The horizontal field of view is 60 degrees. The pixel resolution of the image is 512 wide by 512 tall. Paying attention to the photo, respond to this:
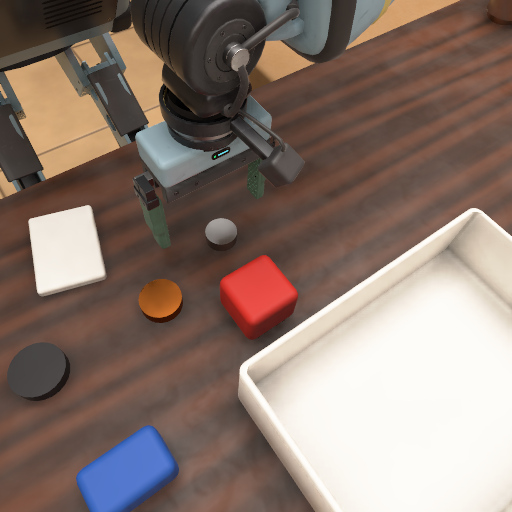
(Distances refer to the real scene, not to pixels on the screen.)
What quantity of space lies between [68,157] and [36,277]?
1233mm

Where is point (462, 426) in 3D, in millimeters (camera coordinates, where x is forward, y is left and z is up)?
(416, -193, -159)

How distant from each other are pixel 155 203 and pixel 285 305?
0.505ft

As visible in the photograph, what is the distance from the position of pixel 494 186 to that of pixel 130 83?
1565 mm

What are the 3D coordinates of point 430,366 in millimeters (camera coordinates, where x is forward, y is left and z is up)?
(444, -174, -110)

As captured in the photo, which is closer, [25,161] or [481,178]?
[481,178]

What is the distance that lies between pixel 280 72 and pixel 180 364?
670mm

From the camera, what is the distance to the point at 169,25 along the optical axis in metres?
0.274

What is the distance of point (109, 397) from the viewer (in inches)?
16.44

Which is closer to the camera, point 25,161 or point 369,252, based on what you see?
point 369,252

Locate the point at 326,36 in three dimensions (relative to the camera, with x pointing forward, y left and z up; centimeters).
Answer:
(32.2, -5.1, 15.9)

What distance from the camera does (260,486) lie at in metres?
0.386

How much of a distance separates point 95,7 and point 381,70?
445 mm

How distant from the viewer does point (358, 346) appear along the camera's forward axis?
0.451 m

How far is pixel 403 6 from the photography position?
3.412ft

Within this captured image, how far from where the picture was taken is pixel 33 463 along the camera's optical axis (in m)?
0.386

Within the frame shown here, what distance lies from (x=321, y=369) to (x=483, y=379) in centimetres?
16.1

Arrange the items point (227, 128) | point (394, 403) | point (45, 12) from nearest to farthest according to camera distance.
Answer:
point (227, 128), point (394, 403), point (45, 12)

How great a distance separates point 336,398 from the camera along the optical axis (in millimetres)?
423

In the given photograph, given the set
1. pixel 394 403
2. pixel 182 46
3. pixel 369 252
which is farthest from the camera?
pixel 369 252

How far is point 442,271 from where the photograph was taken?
1.647ft

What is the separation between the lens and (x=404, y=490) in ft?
1.265
